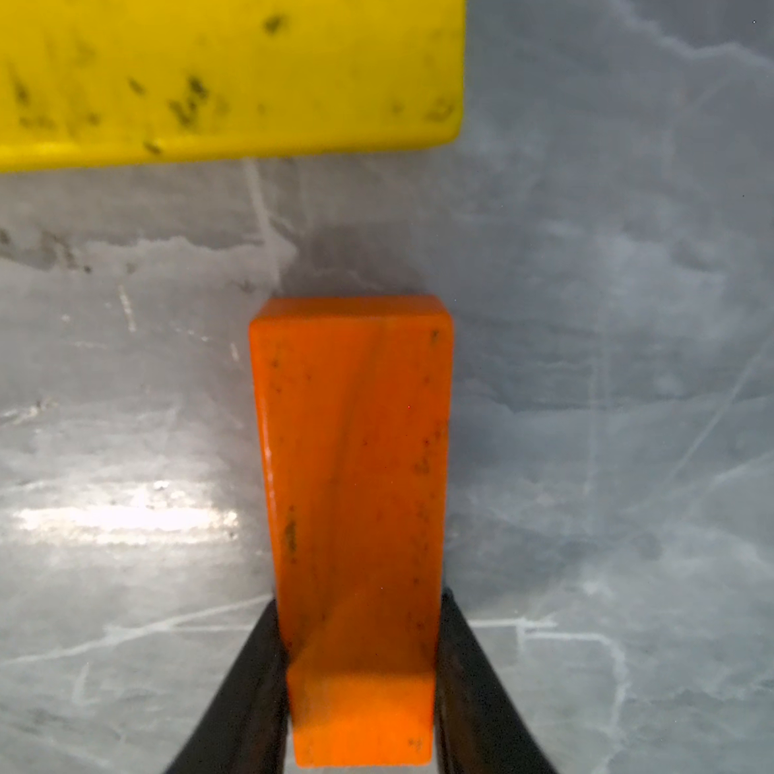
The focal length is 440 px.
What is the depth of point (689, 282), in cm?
7.8
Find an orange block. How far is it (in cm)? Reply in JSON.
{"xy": [352, 359], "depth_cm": 6.6}
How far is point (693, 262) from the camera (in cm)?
7.6
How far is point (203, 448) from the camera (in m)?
0.082
